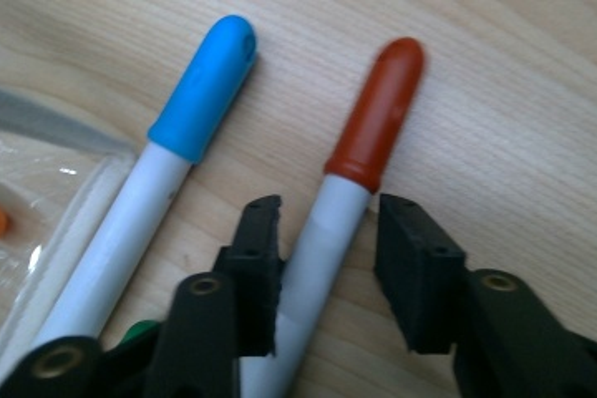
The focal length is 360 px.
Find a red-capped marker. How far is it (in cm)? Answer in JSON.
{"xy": [354, 178], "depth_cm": 10.3}
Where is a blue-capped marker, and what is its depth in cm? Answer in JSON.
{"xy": [163, 174], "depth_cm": 10.6}
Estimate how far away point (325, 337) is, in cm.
10.9
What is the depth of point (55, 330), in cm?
10.2
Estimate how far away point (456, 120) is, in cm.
11.4
